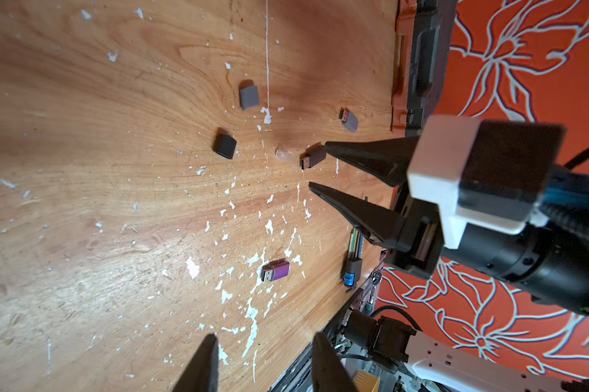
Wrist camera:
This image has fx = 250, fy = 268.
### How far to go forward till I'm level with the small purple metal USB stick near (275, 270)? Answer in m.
0.161 meters more.

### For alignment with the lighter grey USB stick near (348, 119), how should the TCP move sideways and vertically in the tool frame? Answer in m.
Adjust 0.116 meters to the right and 0.030 meters up.

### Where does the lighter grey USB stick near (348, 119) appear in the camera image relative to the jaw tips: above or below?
The lighter grey USB stick near (348, 119) appears above the jaw tips in the camera image.

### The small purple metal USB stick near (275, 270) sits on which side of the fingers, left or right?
Right, as far as I can tell.

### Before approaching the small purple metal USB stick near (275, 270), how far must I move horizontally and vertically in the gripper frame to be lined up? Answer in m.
In the gripper frame, pointing the fingers straight at the small purple metal USB stick near (275, 270) calls for a shift of 0.012 meters to the right and 0.103 meters down.

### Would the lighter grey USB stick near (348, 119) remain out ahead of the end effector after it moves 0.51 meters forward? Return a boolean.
False

